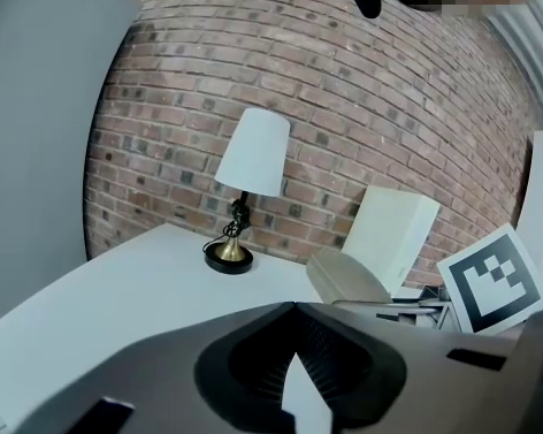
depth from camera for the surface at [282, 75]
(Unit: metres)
0.450 metres.
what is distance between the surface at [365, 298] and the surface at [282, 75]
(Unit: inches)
23.9 inches.
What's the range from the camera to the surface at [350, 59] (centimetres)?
41.3 centimetres.
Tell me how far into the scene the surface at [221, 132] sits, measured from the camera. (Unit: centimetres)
50.7 centimetres.
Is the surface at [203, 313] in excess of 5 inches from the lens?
Yes.
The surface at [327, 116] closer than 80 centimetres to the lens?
Yes.
